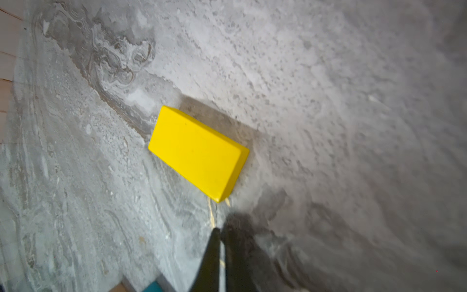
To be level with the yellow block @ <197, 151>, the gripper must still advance 1.6 centimeters.
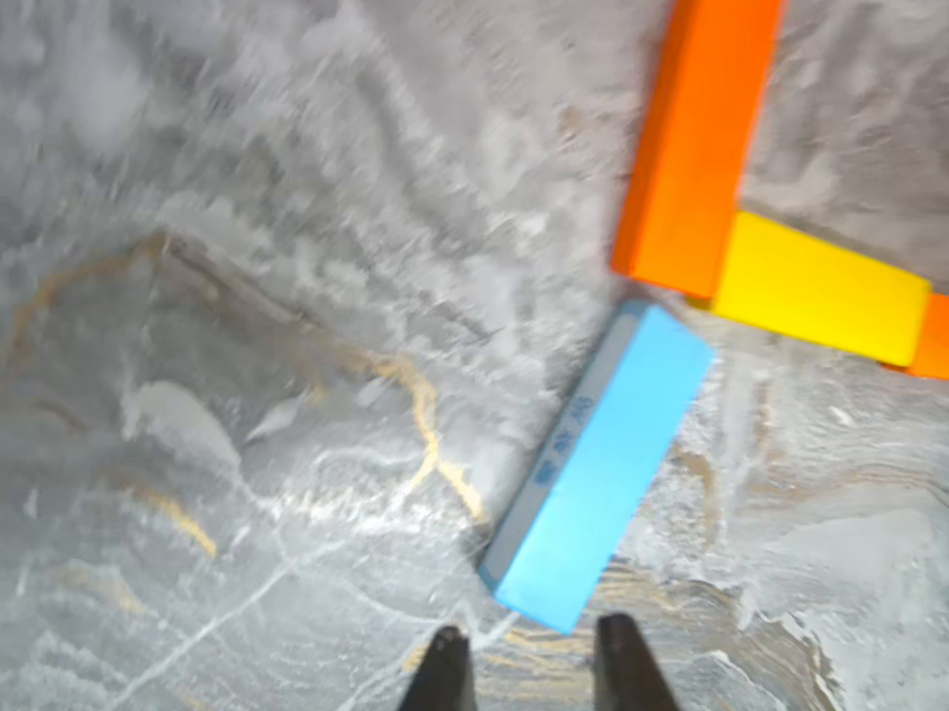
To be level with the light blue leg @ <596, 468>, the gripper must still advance 7.4 centimeters.
